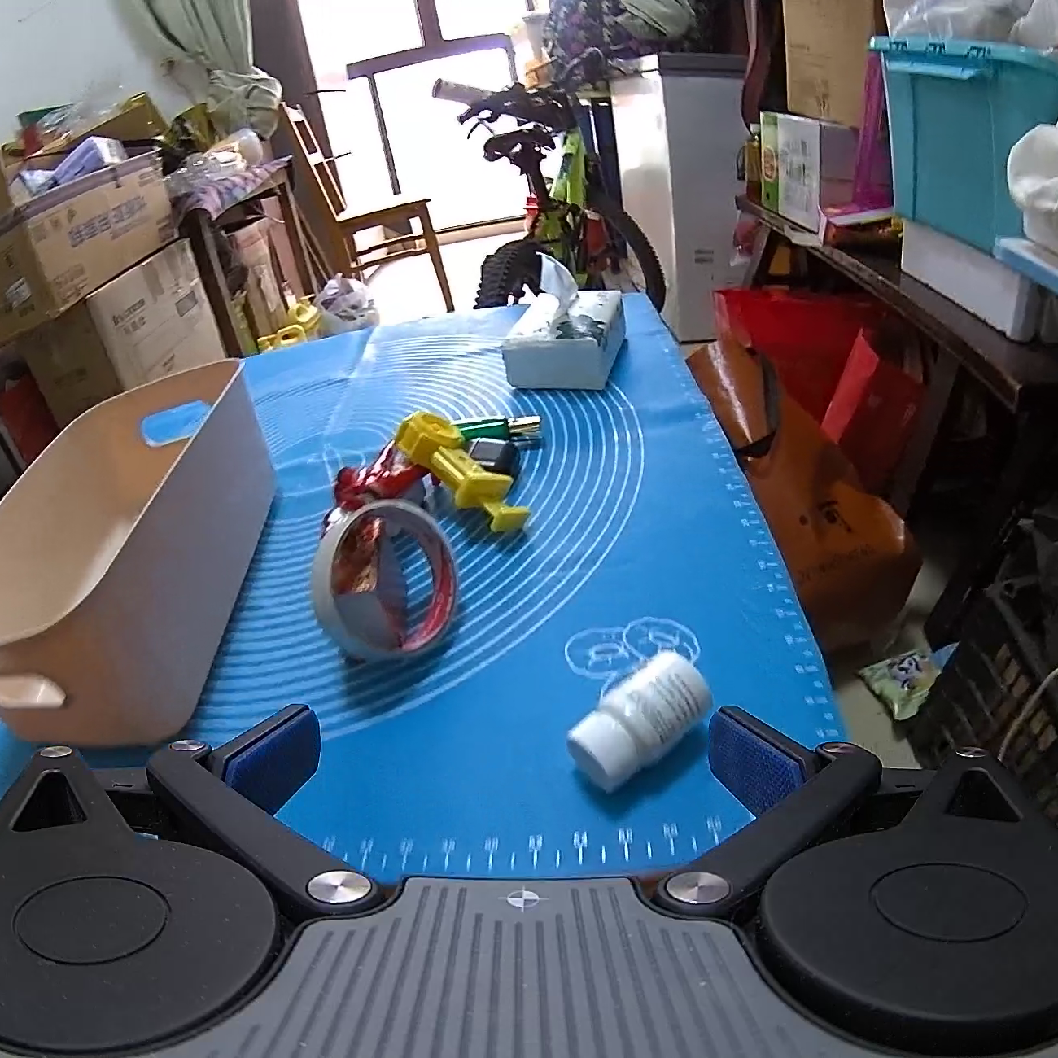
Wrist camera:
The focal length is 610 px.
(1) Looking through the back of a transparency of this image, is the tape roll on the right or left of the white pill bottle near x=640, y=721?
Solution: right
(2) If someone pokes the right side of the tape roll from the camera's perspective, does it slide farther or closer with respect to the bicycle?
Solution: farther
(3) Turn the image a quarter turn anticlockwise: which of the yellow toy near x=465, y=477 or the bicycle is then nearer the right-hand edge?
Solution: the yellow toy
(4) Ranking the objects by how close they appear to the image's bottom edge, closest first, does the white pill bottle near x=640, y=721 rank above the bicycle?
Solution: yes
(5) Would a stick that only spans the distance from the camera to the tape roll be long enough to touch the bicycle from the camera?
Solution: no
(6) If your gaze crosses the photo side to side and lands on the yellow toy near x=465, y=477 later than the white pill bottle near x=640, y=721, which edge is it heading toward, left or right?
Solution: left
